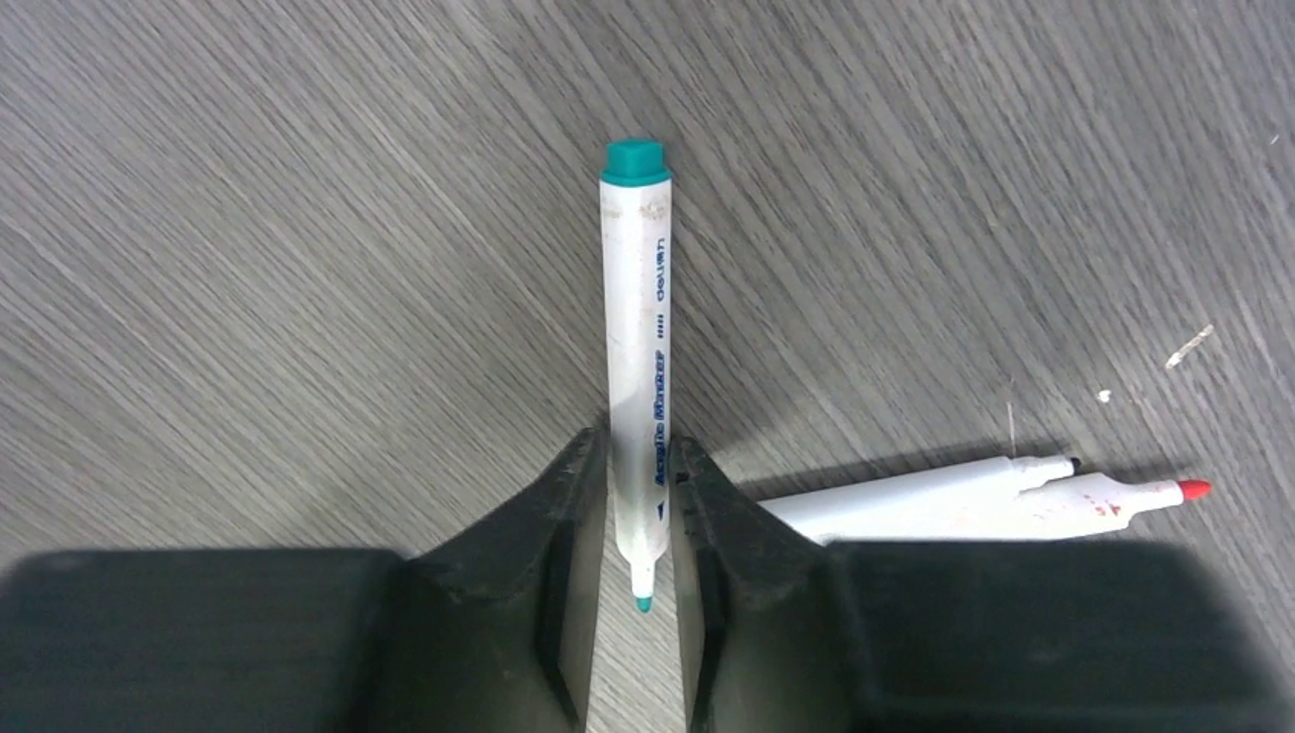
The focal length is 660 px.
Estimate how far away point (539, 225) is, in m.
0.131
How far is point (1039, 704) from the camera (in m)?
0.029
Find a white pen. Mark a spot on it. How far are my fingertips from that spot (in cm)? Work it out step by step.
Where the fingertips would meet: at (636, 450), depth ≈ 14.9 cm
White pen: at (636, 176), depth ≈ 11.7 cm
Forward = object depth − fingertip depth = 11.7 − 14.9 = -3.2 cm
Right of the fingertips ≈ 0.0 cm
Down from the fingertips ≈ -5.2 cm
Total distance = √(forward² + right² + down²) = √((-3.2)² + 0.0² + (-5.2)²) = 6.1 cm
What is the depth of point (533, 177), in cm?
12.7
